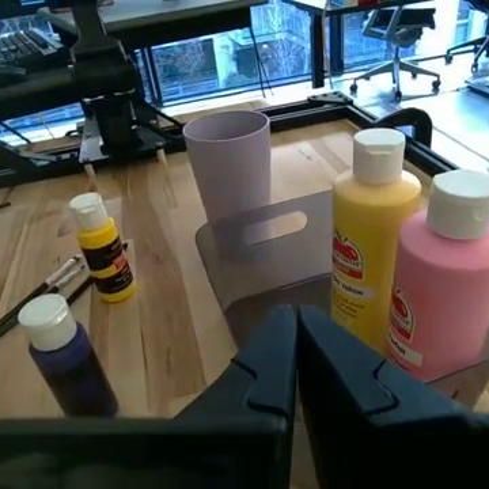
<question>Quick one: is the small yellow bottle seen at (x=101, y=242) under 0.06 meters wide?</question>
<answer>Yes.</answer>
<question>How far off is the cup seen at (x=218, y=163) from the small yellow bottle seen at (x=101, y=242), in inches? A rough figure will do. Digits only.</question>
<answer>5</answer>
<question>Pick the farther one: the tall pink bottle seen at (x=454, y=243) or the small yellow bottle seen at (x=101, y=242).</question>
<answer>small yellow bottle</answer>
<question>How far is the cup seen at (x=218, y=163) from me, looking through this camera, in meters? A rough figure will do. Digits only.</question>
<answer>0.37</answer>
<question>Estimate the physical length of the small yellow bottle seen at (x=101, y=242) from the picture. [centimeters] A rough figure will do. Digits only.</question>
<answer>10</answer>
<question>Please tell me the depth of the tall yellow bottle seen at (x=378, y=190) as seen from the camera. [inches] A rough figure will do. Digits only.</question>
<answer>9</answer>
